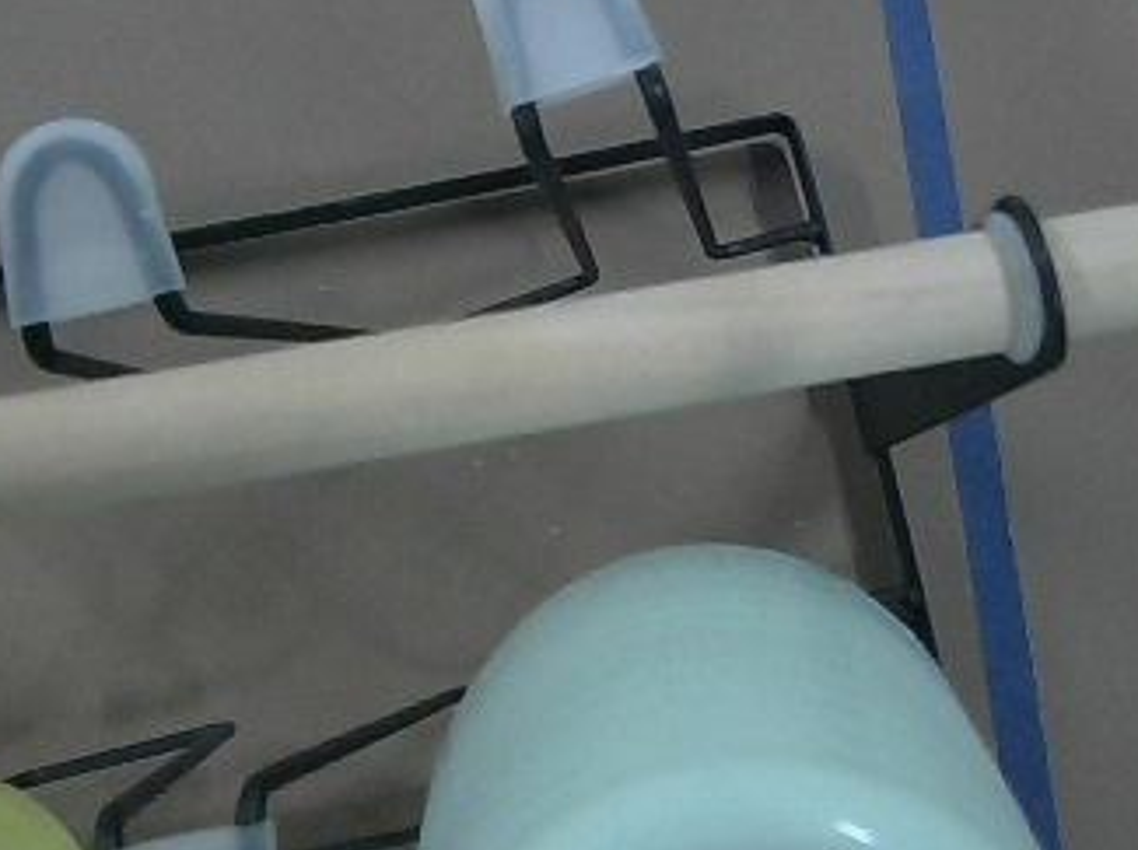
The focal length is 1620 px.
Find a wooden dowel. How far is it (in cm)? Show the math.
Location: (316, 397)
Opposite edges: (248, 354), (269, 478)
Apparent size = √((269 - 248)² + (478 - 354)²) = 126 px
Physical size ≈ 1.3 cm
Distance = focal length · physical size / apparent size = 1620 · 1.3 / 126 = 16.7 cm
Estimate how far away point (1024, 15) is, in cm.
37.0
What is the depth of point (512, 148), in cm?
36.5
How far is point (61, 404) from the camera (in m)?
0.174
